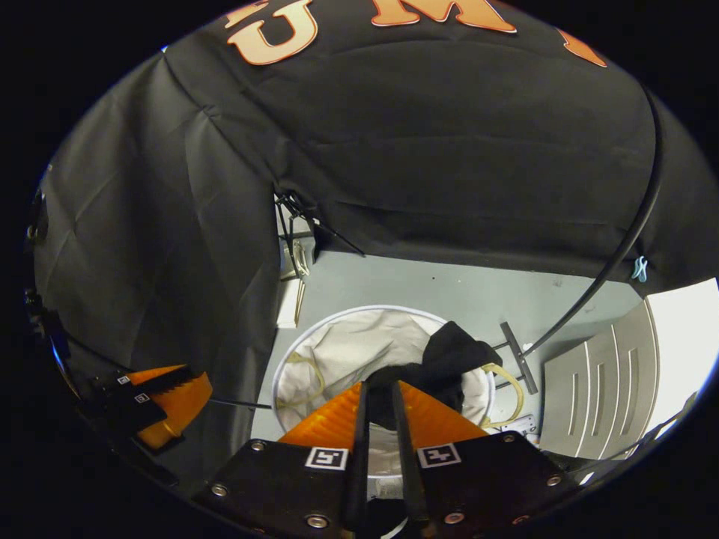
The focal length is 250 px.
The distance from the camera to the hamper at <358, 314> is 54.8 centimeters.
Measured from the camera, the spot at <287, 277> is 122.4 centimeters away.
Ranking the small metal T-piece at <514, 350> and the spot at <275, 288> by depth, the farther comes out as the spot at <275, 288>.
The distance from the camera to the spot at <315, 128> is 63.9 centimeters.
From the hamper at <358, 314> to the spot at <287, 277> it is 77.7 centimeters.
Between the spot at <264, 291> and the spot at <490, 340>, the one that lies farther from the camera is the spot at <264, 291>.
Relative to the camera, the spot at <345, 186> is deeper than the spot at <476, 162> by 26.0 centimeters.
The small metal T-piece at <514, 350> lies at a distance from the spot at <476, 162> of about 82.3 centimeters.
